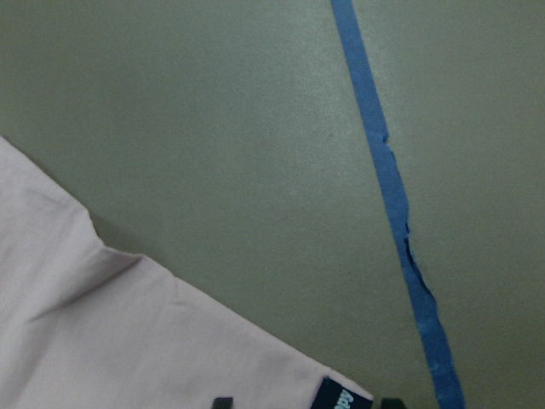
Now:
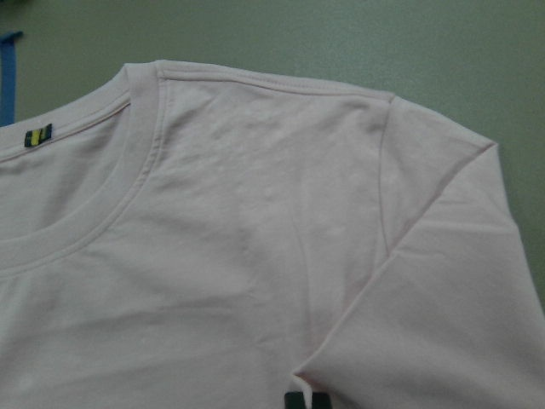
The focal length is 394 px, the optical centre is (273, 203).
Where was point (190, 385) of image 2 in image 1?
out of view
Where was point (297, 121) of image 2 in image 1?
out of view
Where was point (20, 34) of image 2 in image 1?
out of view
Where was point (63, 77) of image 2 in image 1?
out of view
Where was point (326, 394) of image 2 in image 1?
out of view
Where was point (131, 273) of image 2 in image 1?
out of view
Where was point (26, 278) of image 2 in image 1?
out of view
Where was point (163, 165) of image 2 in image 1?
out of view
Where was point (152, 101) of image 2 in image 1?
out of view
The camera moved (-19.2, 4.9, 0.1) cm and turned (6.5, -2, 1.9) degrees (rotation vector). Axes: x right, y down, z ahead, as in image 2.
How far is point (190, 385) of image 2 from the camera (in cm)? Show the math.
In image 1: out of view, so can't triangulate
Depth ≈ 17.3 cm
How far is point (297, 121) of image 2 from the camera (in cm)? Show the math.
In image 1: out of view, so can't triangulate
Depth ≈ 21.0 cm
